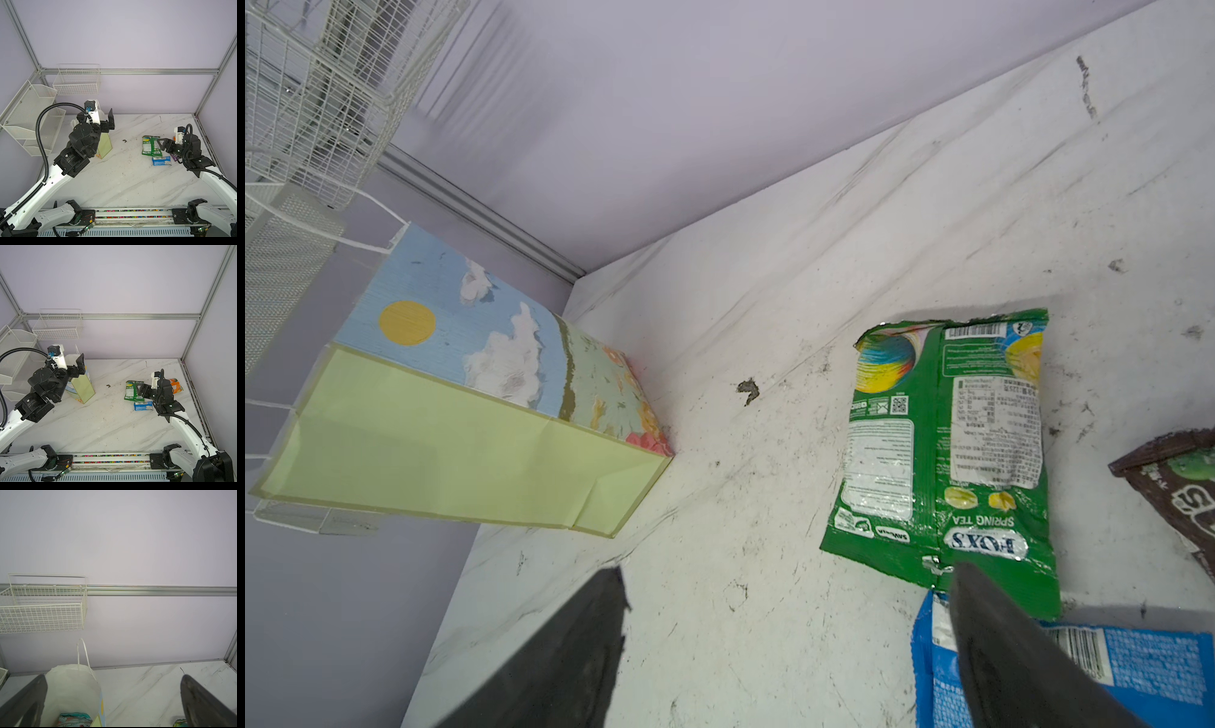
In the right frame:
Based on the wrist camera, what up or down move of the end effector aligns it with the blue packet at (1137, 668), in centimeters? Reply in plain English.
Go 10.5 centimetres down.
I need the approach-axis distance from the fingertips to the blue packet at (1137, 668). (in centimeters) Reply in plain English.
That'd be 3.6 centimetres.
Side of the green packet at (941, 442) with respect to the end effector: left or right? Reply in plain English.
From what I can see, right.
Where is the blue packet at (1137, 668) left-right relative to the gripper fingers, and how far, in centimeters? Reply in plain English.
15.5 centimetres right, approximately.
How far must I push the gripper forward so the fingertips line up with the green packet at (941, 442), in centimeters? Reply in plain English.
About 13.7 centimetres.
